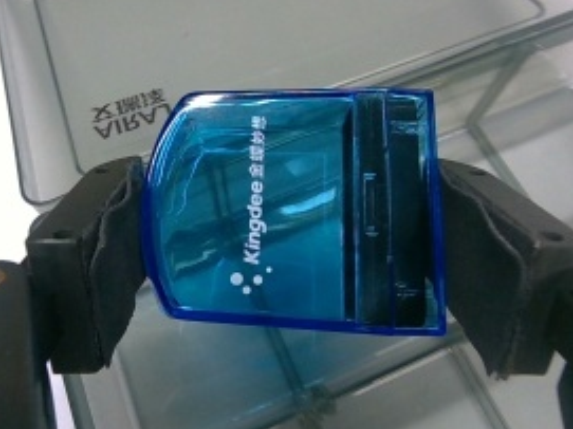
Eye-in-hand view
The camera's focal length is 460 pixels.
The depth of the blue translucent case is 10 centimeters.
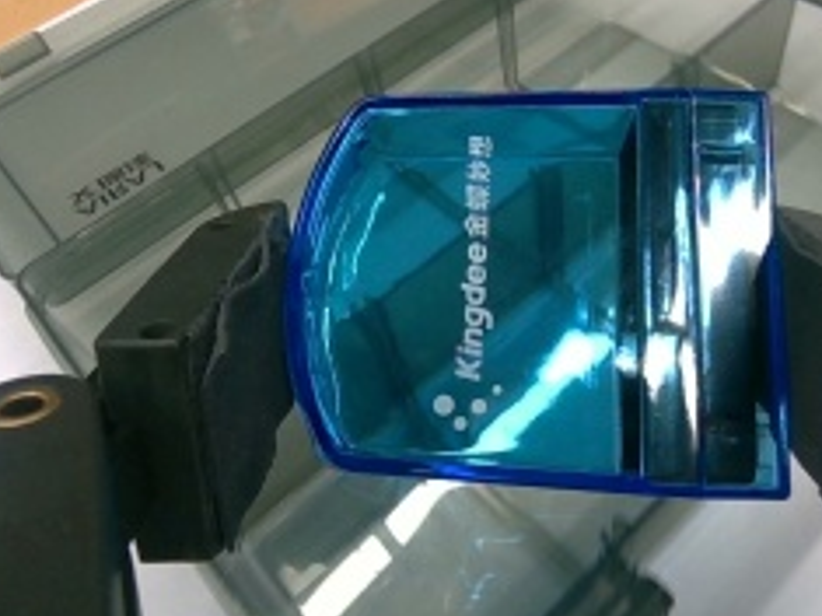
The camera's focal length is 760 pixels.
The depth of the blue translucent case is 10 centimeters.
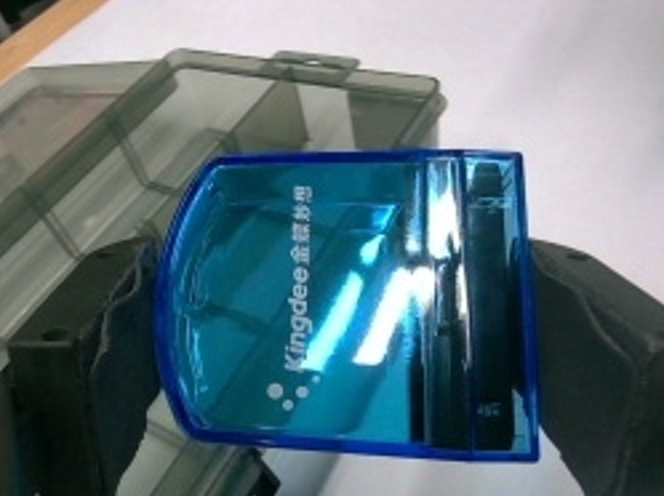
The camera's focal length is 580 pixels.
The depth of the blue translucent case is 10 centimeters.
